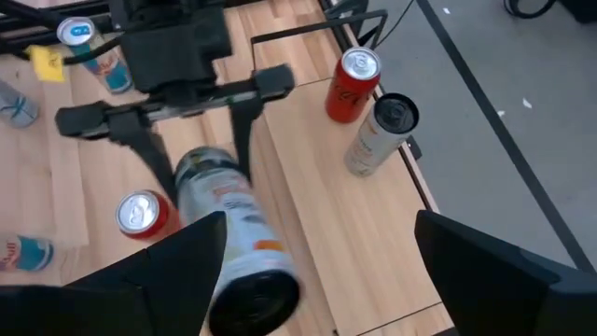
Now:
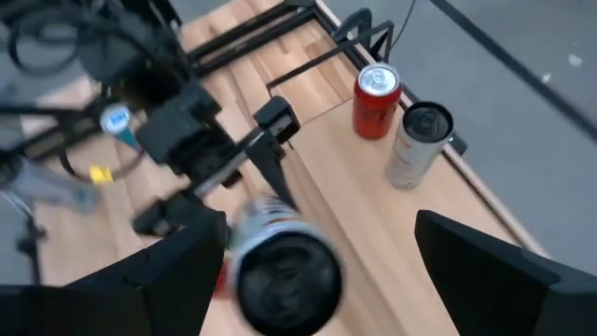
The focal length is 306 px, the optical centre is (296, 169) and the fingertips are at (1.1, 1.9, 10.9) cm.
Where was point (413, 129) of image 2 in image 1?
[382, 117]
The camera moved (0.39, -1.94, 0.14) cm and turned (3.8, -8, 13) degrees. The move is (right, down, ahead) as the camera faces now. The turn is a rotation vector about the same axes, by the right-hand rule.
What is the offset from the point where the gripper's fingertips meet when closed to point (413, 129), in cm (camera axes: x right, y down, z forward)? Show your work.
Match in image 1: (382, 117)
Lens distortion: small
Corrected for the turn = (382, 117) rotated by (-3.8, 8, -13) degrees = (416, 112)
Disparity in y = 112 − 129 = -17 px
Pixels from centre = 112 − 169 = -57 px
Depth = (focal length × move down − pixels from centre × move ahead) / disparity = (306 × (-1.94) − (-57) × 0.14) / (-17) = (-593.64 − (-7.98)) / (-17) = -585.66 / (-17) = 34.5 cm
Right of the camera = (x − centre x) × depth / focal length = (413 − 296) × 34.5 / 306 = 13.2 cm
Down from the camera = (y − centre y) × depth / focal length = (129 − 169) × 34.5 / 306 = -4.5 cm
Offset = (right, down, depth) − fingertips = (13.2, -4.5, 34.5) − (1.1, 1.9, 10.9) = (12.1, -6.4, 23.6) cm
Between the fingers? no
